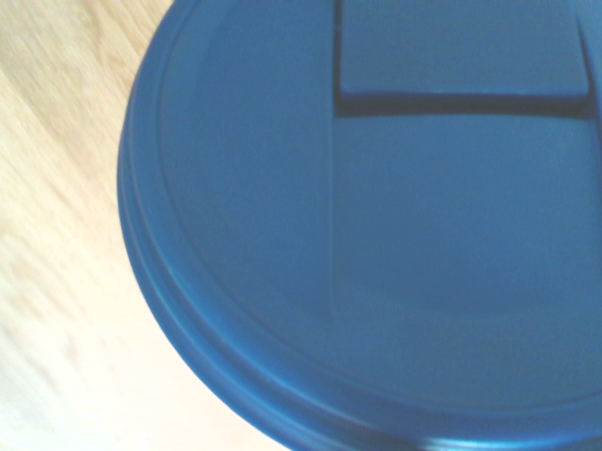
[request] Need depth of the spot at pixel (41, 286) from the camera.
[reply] Estimated at 40.7 cm.
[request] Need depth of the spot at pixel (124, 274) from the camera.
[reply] Estimated at 42.4 cm.
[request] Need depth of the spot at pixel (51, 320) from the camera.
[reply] Estimated at 41.7 cm.
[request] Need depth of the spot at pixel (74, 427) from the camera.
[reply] Estimated at 45.1 cm.
